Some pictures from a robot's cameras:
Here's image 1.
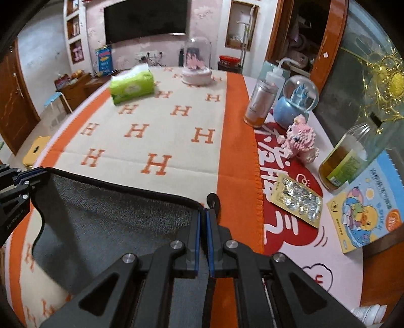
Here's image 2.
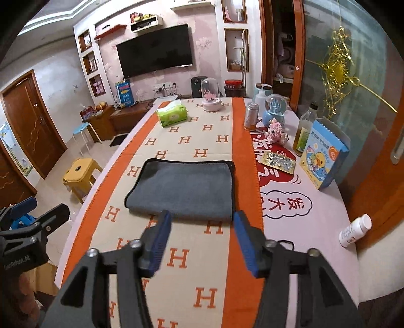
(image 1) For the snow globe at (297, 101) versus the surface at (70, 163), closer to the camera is the surface at (70, 163).
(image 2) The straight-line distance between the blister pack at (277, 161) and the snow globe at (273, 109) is twenty-five centimetres.
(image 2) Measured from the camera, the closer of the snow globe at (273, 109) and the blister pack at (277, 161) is the blister pack.
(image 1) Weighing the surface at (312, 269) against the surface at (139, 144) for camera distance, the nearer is the surface at (312, 269).
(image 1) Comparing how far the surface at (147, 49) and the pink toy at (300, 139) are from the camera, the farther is the surface at (147, 49).
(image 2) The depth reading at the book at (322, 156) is thirty-four centimetres.
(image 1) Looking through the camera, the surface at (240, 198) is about twenty-four centimetres away.
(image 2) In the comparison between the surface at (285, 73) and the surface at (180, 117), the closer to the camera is the surface at (180, 117).
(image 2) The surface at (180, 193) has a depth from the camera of forty-one centimetres.
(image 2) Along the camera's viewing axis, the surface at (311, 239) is twenty-nine centimetres out.
